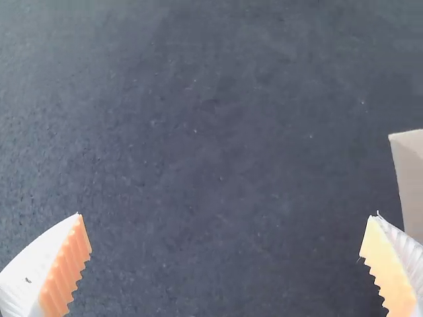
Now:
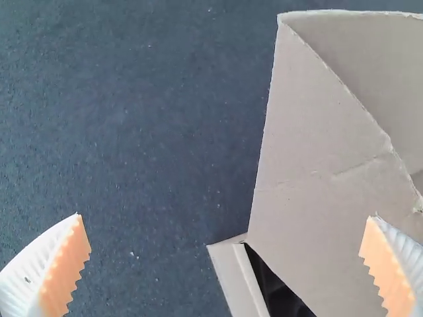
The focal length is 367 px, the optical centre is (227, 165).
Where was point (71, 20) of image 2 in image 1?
[224, 95]
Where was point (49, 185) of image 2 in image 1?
[208, 271]
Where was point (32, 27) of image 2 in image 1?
[179, 95]
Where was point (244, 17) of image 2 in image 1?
[392, 109]
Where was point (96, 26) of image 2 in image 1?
[254, 107]
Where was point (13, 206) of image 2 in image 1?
[163, 288]
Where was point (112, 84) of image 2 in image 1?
[277, 173]
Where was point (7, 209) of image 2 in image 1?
[155, 290]
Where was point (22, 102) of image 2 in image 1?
[174, 180]
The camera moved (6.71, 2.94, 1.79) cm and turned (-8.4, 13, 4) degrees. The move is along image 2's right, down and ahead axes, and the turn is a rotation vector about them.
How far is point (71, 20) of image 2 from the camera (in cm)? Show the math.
Match in image 1: (224, 95)
Lens distortion: too large to triangulate
Depth by eye ≈ 29.1 cm
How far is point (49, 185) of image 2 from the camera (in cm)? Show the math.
Match in image 1: (208, 271)
Lens distortion: too large to triangulate
Depth by eye ≈ 25.5 cm
